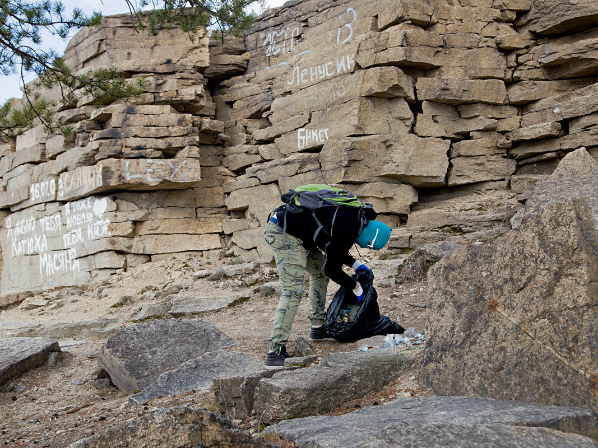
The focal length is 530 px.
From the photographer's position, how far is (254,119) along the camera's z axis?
10.6 m

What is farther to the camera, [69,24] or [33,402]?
[69,24]

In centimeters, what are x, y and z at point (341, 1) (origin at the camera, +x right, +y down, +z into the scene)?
(73, -390, 929)

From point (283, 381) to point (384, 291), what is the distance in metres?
3.42

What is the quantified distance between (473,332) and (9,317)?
8.14 metres

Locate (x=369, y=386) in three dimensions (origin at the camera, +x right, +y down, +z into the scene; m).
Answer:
(0.41, 0.94, 3.08)

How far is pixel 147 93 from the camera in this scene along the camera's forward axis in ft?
31.9

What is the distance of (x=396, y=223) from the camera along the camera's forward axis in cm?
841

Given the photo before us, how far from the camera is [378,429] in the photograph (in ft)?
6.71

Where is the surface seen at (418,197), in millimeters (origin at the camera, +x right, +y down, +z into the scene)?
(1950, -435, 8713)

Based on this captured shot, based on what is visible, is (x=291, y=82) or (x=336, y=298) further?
(x=291, y=82)

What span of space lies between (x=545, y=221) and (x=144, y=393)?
2900 millimetres

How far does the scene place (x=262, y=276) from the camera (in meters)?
8.15

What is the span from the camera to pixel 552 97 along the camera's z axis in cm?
849

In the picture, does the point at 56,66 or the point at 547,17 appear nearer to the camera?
the point at 56,66

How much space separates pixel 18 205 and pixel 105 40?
426cm

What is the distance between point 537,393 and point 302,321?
11.7 feet

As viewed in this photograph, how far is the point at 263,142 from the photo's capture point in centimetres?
1012

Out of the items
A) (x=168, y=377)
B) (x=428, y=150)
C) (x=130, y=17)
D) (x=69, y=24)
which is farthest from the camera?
(x=130, y=17)

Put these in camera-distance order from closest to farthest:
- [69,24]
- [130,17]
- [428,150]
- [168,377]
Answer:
[168,377] → [69,24] → [428,150] → [130,17]

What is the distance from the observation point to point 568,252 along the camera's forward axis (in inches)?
95.8

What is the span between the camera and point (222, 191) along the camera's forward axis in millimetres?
10482

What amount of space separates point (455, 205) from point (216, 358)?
5.30m
